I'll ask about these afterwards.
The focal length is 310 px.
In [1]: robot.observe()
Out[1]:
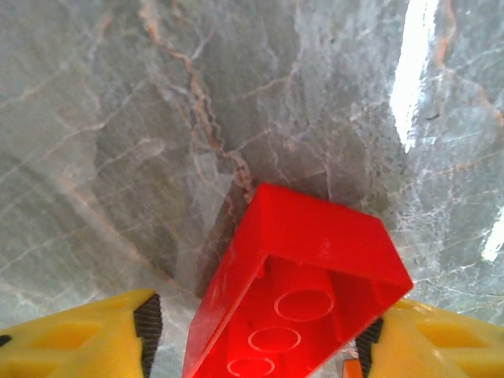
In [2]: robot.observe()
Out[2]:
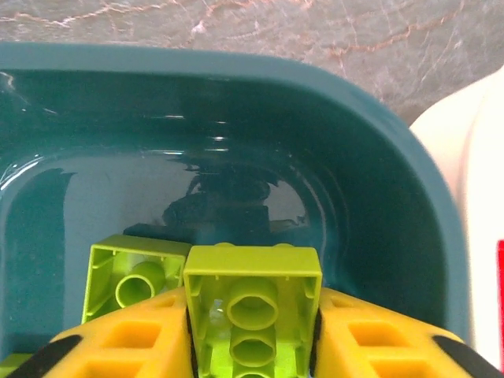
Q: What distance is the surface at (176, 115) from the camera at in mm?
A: 99 millimetres
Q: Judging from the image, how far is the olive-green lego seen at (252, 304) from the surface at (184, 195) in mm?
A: 62 millimetres
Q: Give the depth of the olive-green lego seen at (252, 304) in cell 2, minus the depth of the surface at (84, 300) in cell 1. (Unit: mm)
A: -23 millimetres
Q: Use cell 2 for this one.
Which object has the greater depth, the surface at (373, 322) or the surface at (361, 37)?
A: The surface at (361, 37)
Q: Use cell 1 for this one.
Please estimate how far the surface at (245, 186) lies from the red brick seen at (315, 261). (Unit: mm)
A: 27 millimetres
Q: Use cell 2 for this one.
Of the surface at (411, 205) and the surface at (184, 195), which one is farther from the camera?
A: The surface at (184, 195)
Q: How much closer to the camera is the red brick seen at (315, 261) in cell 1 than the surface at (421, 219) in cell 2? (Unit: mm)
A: 22 millimetres
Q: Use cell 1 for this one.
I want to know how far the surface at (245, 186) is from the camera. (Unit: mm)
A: 73 millimetres
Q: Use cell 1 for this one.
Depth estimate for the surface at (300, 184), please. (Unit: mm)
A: 73 millimetres
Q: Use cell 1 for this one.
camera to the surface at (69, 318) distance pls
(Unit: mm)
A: 70 millimetres
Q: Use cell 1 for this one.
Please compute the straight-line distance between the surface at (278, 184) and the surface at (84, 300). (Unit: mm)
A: 78 millimetres
